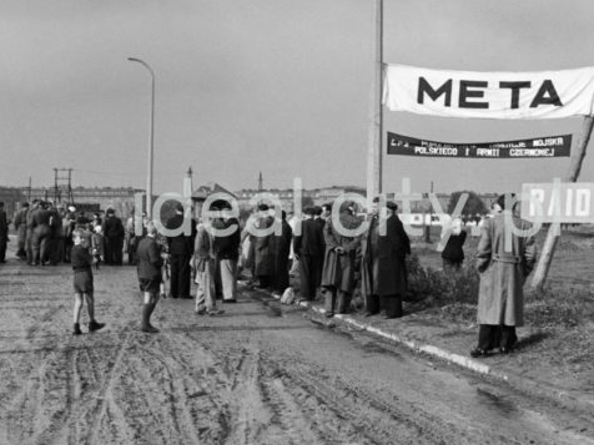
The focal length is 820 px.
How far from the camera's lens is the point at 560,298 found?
12.6 metres

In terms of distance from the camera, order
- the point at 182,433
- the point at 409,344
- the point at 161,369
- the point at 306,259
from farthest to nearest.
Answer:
the point at 306,259, the point at 409,344, the point at 161,369, the point at 182,433

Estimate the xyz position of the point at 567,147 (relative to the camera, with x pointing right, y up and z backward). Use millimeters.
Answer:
(4546, 1260, -13623)

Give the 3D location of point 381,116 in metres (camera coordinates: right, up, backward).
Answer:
(1.54, 1.94, -15.01)

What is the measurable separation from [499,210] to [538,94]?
475 centimetres

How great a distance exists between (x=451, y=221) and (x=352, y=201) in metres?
4.16

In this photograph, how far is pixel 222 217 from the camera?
50.8 ft

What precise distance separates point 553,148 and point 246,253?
9083mm

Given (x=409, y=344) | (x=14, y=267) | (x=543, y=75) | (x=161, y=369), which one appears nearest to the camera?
(x=161, y=369)

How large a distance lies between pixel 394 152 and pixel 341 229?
6.27 ft

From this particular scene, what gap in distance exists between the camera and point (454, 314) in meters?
12.5

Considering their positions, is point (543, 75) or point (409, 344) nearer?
point (409, 344)

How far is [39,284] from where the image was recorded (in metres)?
19.9

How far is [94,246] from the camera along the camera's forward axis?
25788 mm

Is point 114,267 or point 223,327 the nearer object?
point 223,327

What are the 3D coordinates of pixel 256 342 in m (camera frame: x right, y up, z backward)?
(-0.55, -1.63, -11.31)

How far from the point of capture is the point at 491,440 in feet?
20.8

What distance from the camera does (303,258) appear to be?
16.0 metres

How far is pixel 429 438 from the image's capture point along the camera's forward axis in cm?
638

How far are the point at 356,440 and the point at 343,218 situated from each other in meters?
7.73

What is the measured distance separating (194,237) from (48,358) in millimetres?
7815

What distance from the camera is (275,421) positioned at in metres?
6.91

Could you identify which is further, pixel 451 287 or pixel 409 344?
pixel 451 287
